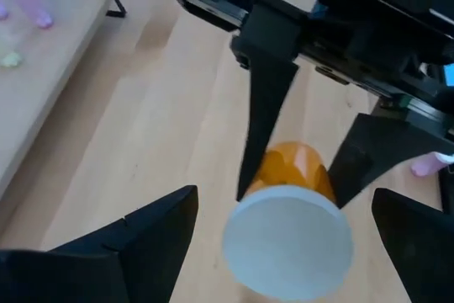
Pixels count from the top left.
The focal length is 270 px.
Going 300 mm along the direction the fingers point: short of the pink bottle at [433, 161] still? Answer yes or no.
No
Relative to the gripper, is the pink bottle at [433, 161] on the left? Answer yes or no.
No
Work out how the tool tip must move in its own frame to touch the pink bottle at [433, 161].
Right 198 mm / down 64 mm / forward 209 mm
